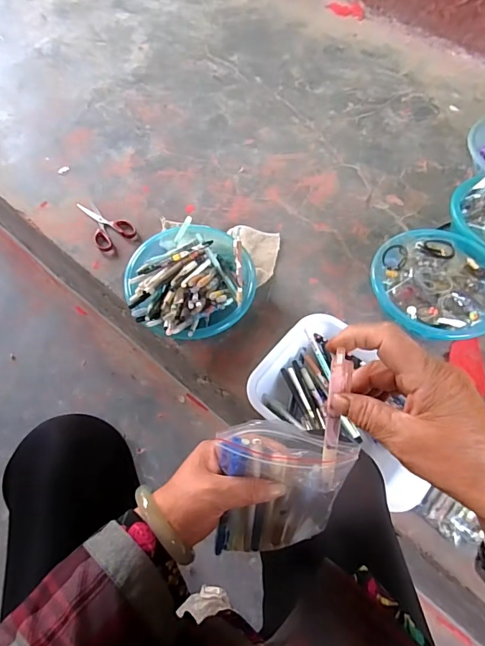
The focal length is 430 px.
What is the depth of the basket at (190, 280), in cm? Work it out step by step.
Opposite edges: (122, 279), (256, 279)
Physical span across the line of sight ≈ 23.9 cm
Apparent span = 256 − 122 = 134 px
Depth = focal length × physical span ÷ apparent span = 430 × 23.9 ÷ 134 = 76.7 cm
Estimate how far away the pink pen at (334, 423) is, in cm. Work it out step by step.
Opposite edges: (344, 350), (328, 480)
Physical span across the line of sight ≈ 9.6 cm
Apparent span = √((344 − 328)² + (480 − 350)²) = 131 px
Depth = focal length × physical span ÷ apparent span = 430 × 9.6 ÷ 131 = 31.5 cm
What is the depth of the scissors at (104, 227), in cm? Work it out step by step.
Opposite edges: (82, 204), (107, 255)
Physical span across the line of sight ≈ 12.0 cm
Apparent span = √((107 − 82)² + (255 − 204)²) = 57 px
Depth = focal length × physical span ÷ apparent span = 430 × 12.0 ÷ 57 = 90.5 cm
